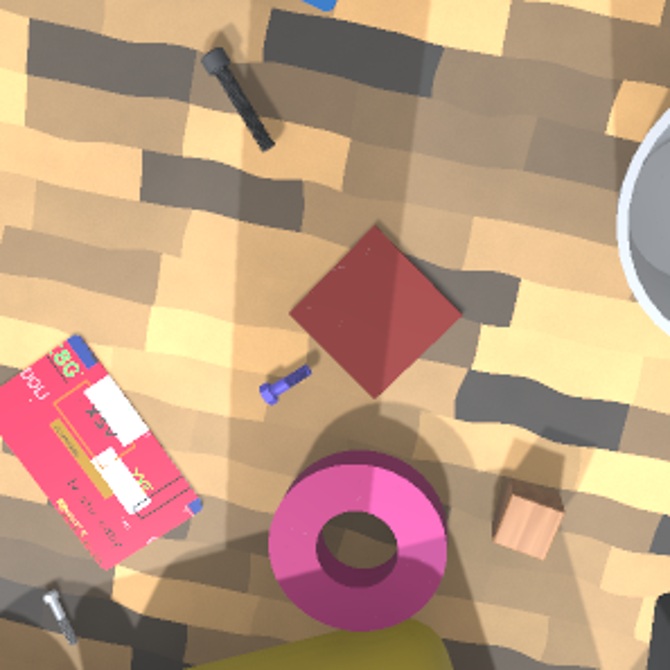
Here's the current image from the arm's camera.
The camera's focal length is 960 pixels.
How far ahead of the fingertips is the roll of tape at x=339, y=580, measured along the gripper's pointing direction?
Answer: 8.9 inches
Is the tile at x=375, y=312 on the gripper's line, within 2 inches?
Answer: Yes
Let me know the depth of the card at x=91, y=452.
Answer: 15.4 inches
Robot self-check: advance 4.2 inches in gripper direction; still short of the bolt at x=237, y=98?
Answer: Yes
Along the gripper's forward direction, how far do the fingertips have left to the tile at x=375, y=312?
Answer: 9.8 inches
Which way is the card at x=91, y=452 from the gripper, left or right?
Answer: Left
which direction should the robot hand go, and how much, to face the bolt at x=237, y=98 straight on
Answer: 1.2 inches to the left and 2.5 inches up
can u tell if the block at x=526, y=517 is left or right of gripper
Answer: Right
